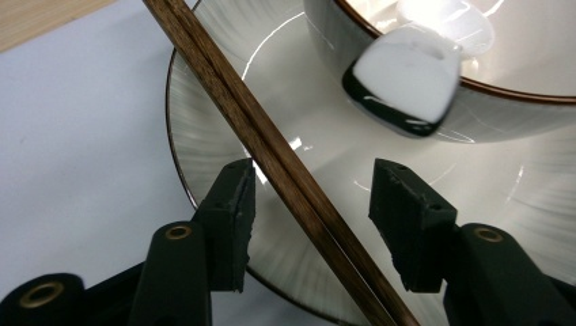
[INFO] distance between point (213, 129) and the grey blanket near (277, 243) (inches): Not in this picture.
[INFO] pixel of the saucer: (204, 128)
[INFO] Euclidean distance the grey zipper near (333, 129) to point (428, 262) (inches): Not visible.
[INFO] distance from camera to point (338, 235) (inches): 3.8
[INFO] depth at point (355, 228) (inches): 4.8
